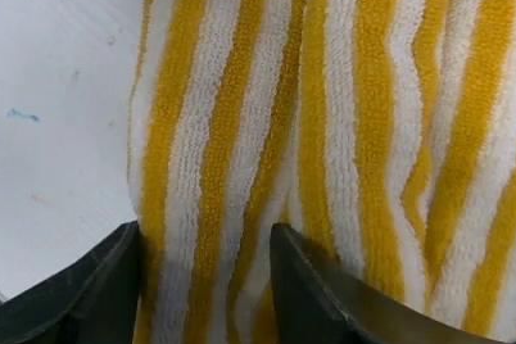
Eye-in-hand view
Prompt: I need the approach-axis distance from the fingertips to the towel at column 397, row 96.
1) 0.063 m
2) 0.029 m
3) 0.013 m
Response: 3

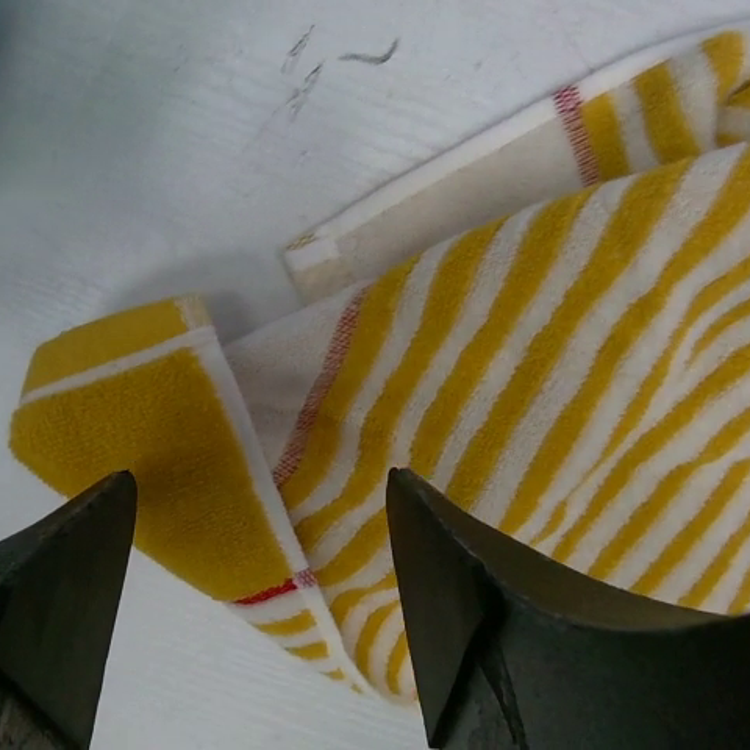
Prompt: I need the approach-axis distance from the fingertips to the towel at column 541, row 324.
1) 0.205 m
2) 0.066 m
3) 0.037 m
4) 0.116 m
Response: 3

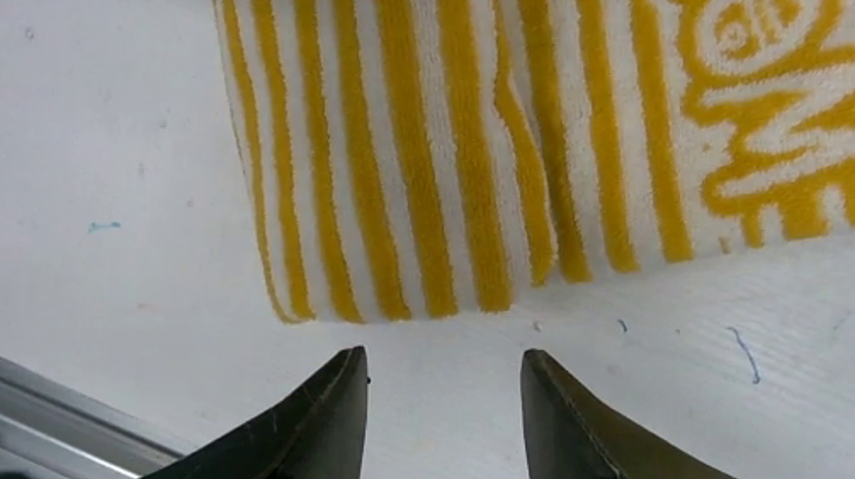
Prompt: I need the approach-axis distance from the fingertips to the towel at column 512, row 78.
1) 0.091 m
2) 0.165 m
3) 0.027 m
4) 0.050 m
Response: 1

